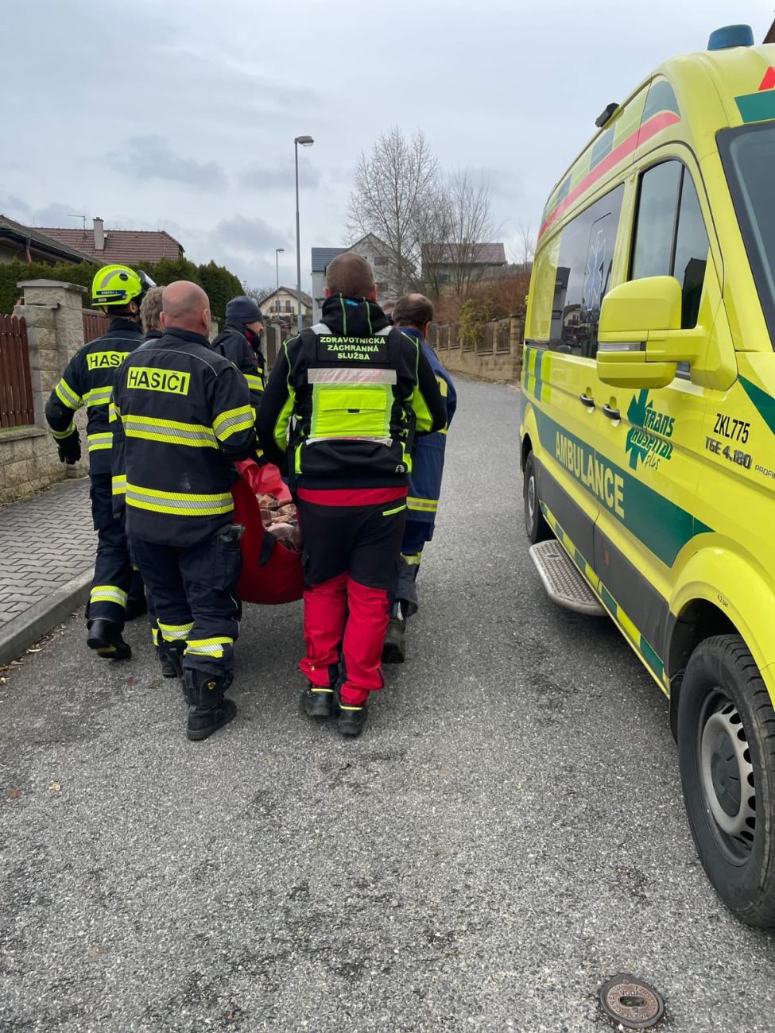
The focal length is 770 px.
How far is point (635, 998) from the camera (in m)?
2.00
